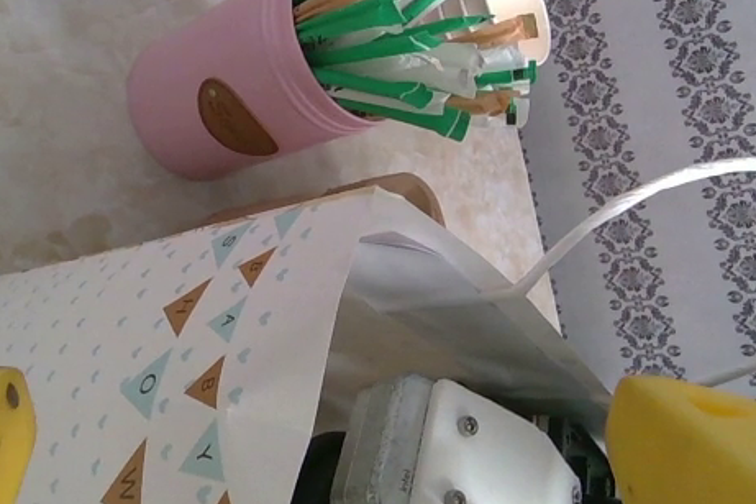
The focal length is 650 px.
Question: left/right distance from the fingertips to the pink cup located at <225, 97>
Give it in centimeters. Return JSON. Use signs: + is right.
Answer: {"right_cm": -5.2}

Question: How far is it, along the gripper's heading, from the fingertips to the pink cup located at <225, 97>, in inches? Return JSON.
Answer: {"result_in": 10.5}

